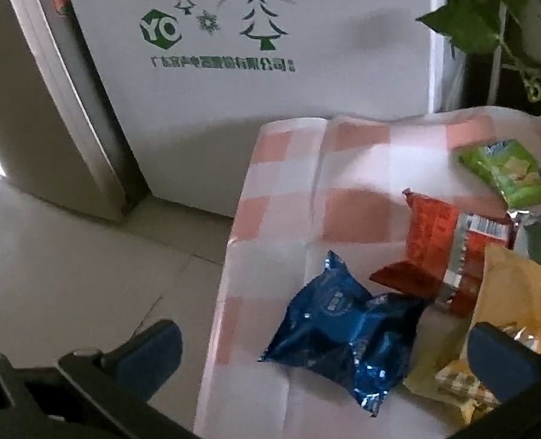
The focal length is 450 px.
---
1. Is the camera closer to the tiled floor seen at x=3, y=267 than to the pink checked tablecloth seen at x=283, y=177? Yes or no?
No
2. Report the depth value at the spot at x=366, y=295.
Estimated at 250 millimetres.
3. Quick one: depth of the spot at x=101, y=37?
It's 561 millimetres away.
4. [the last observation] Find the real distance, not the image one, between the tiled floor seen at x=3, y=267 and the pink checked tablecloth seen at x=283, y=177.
That's roughly 742 millimetres.
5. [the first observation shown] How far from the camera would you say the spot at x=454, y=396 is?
It's 210 millimetres away.
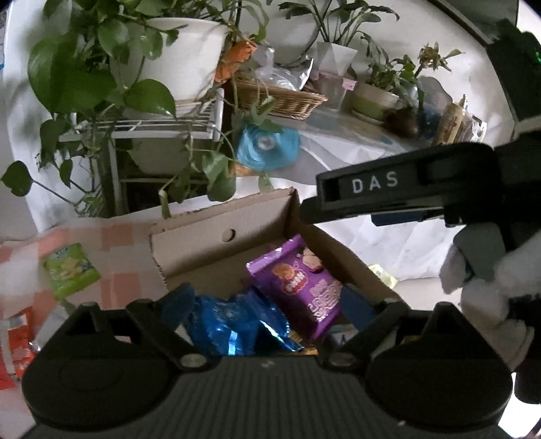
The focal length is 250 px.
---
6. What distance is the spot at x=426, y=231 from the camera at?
596 millimetres.
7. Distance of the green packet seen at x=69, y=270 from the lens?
It's roughly 241 millimetres from the lens.
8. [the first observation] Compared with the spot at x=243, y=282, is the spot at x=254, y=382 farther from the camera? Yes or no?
No
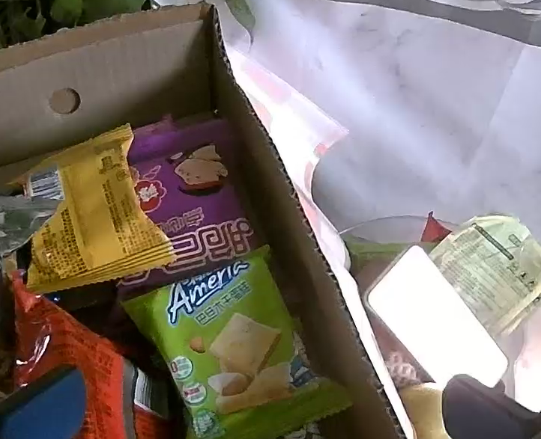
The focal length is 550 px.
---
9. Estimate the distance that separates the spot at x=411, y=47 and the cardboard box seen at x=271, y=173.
I get 246 millimetres.
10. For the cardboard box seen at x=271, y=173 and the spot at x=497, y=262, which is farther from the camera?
The spot at x=497, y=262, it's more distant.
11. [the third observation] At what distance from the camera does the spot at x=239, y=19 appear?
It's 439 millimetres away.
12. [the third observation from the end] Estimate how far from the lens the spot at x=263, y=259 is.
About 333 millimetres.
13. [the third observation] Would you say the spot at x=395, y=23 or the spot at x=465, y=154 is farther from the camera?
The more distant is the spot at x=465, y=154.
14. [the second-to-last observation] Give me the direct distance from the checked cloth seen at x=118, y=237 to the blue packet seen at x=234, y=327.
250 millimetres or so.
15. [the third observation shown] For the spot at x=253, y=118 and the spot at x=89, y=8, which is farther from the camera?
The spot at x=89, y=8 is further away.
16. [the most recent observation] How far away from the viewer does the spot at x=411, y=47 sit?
435 millimetres from the camera.
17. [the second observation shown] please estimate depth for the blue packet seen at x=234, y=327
I'd say 173 millimetres.
